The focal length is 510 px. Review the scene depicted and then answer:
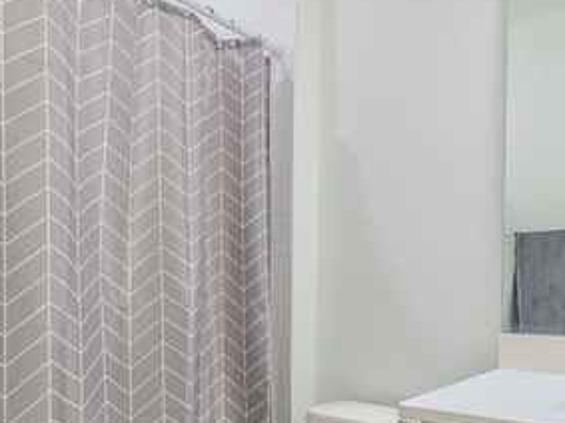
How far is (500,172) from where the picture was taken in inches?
57.7

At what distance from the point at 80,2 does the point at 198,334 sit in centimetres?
91

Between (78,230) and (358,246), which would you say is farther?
(358,246)

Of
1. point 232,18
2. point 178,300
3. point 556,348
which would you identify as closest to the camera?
point 556,348

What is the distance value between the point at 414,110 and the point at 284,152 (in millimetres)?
492

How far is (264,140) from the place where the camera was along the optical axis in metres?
1.86

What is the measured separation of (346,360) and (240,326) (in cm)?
39

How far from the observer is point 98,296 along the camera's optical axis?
4.70 feet

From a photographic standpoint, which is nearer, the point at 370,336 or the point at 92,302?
the point at 92,302

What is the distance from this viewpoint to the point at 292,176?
190 cm

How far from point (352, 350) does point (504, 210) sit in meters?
0.73

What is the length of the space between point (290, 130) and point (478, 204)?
741mm

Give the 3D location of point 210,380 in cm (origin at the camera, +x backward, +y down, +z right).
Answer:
(-161, 52, -21)

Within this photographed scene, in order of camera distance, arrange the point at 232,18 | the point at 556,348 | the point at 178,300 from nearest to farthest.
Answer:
1. the point at 556,348
2. the point at 178,300
3. the point at 232,18

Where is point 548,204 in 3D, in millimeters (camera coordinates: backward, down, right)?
(-1345, -27, 749)

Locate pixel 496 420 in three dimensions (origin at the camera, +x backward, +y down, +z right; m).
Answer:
(-0.80, 0.36, 0.37)

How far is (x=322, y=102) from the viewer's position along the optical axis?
79.1 inches

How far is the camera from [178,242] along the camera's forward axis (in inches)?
62.5

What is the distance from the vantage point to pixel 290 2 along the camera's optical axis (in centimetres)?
201

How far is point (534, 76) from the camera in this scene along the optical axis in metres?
1.41

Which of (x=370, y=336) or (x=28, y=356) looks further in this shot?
(x=370, y=336)

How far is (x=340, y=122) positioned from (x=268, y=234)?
49cm

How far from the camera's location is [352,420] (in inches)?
56.0
